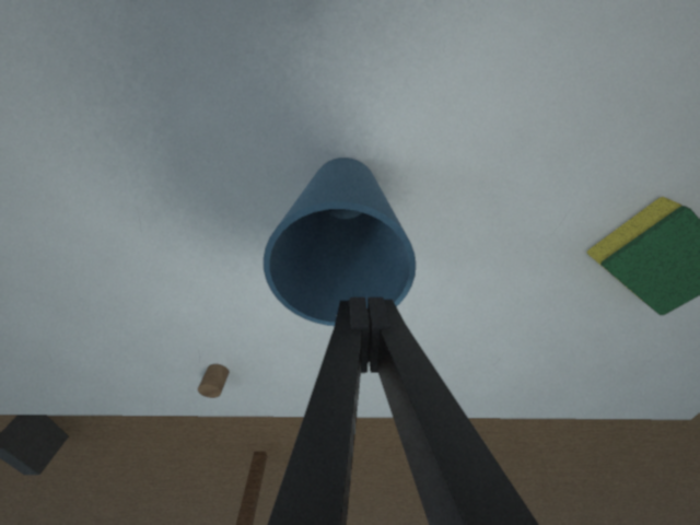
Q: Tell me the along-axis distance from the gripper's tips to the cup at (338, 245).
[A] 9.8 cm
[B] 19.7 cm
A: A
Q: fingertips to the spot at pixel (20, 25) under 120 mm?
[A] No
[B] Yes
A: A
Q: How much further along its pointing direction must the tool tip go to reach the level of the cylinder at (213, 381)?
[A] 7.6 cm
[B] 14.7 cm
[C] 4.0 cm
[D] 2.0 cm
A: B
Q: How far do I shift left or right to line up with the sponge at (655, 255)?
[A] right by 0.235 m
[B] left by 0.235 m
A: A
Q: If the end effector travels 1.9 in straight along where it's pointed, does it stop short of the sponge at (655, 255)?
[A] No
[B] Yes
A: B
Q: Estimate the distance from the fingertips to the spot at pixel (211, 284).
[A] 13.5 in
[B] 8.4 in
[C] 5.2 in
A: B
